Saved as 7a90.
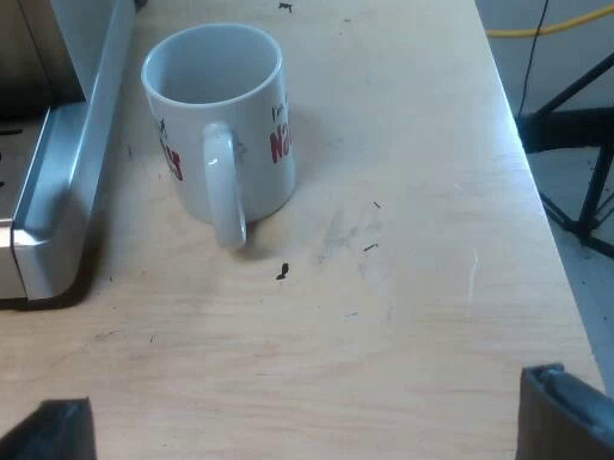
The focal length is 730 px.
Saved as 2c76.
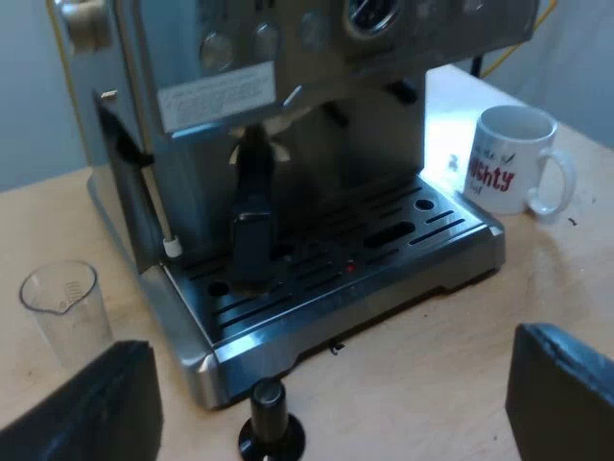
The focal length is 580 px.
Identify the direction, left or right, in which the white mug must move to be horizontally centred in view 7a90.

right

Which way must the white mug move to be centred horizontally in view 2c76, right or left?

left

